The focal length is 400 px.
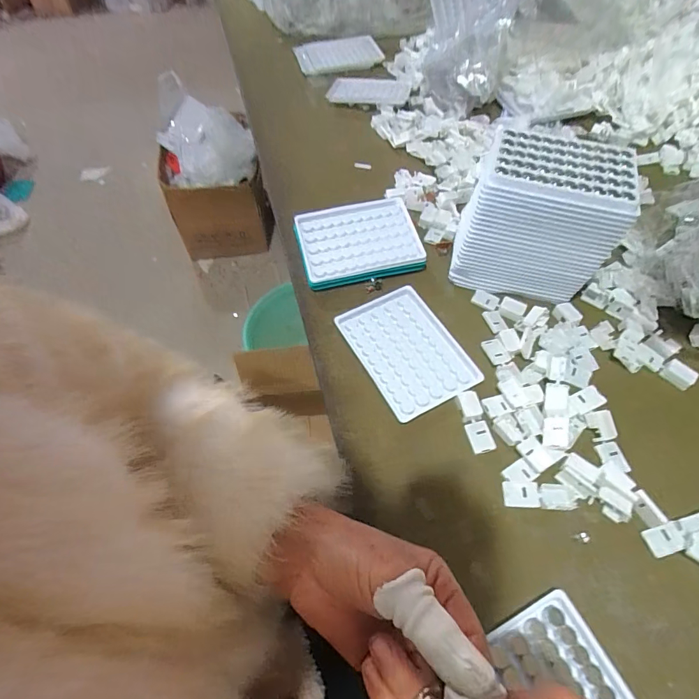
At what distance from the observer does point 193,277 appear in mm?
1408

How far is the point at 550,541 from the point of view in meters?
0.309

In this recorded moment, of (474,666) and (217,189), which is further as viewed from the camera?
(217,189)

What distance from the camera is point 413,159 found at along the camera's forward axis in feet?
1.927

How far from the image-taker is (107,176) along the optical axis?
1.617 m

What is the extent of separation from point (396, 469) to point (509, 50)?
2.253ft

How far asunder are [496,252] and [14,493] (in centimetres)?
40.6

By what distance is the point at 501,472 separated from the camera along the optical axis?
336 millimetres

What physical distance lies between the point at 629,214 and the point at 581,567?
290 millimetres

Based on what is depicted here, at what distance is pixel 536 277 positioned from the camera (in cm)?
41.4

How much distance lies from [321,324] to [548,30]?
0.695 m

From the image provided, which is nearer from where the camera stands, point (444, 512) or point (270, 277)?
point (444, 512)

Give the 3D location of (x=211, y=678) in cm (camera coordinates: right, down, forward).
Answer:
(-7.3, 17.4, 21.3)

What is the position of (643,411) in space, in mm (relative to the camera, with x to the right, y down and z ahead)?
(271, 57, 371)

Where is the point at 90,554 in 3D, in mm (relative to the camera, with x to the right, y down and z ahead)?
(-103, 81, 160)

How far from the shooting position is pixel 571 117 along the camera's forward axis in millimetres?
632

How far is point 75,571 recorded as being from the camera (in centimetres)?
15.3

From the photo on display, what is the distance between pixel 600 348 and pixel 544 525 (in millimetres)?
194

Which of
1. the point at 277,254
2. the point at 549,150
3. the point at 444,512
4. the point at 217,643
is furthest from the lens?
the point at 277,254

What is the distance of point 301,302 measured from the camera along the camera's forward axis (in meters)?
0.433

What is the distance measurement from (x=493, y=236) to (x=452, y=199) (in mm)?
123

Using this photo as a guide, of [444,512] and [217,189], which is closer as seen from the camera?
[444,512]

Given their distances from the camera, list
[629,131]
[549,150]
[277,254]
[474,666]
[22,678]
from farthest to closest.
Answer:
[277,254]
[629,131]
[549,150]
[474,666]
[22,678]
